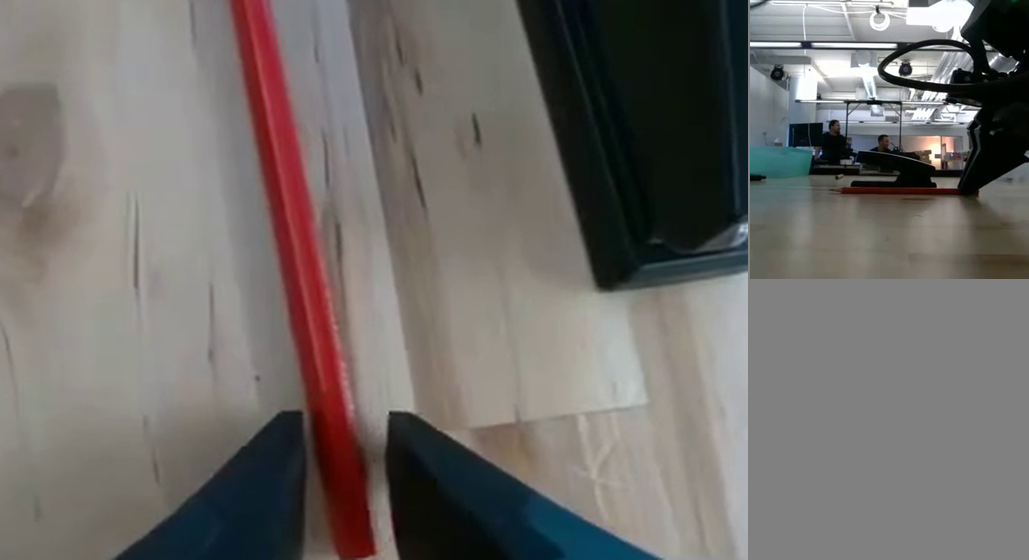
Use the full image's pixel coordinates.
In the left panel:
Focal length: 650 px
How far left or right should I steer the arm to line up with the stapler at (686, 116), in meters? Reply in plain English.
Measured sideways from the fingers, the position of the stapler at (686, 116) is 0.051 meters right.
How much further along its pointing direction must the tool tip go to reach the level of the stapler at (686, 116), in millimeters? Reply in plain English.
Ignoring sideways offset, the stapler at (686, 116) is ahead of the fingertips along the gripper's pointing direction by 8 millimeters.
